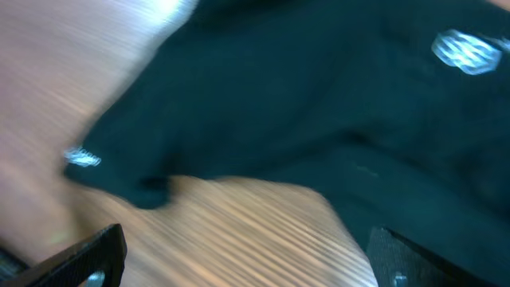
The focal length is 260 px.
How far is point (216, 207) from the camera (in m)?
0.251
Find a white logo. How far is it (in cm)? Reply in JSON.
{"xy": [467, 50], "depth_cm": 19.0}
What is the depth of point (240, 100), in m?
0.234
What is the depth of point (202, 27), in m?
0.242
